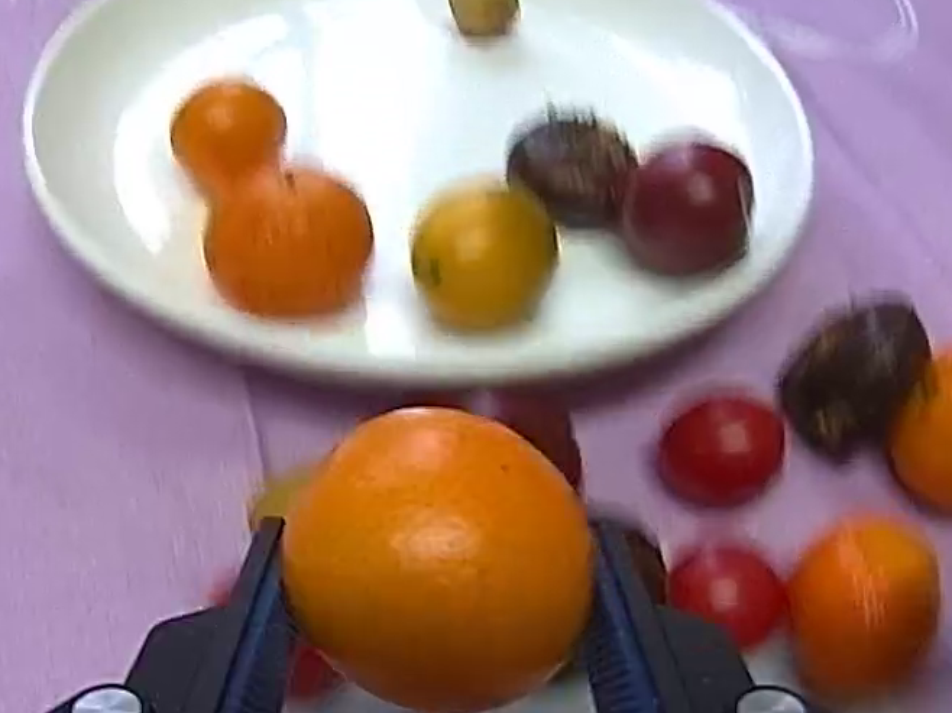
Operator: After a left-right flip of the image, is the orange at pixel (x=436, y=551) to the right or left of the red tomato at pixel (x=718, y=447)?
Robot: Right.
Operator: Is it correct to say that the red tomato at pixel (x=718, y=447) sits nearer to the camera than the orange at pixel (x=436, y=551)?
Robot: No.
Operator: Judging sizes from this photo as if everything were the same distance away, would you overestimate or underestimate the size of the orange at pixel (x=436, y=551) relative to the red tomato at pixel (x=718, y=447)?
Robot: Overestimate.
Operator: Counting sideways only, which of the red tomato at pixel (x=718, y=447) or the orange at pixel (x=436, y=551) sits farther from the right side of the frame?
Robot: The orange.
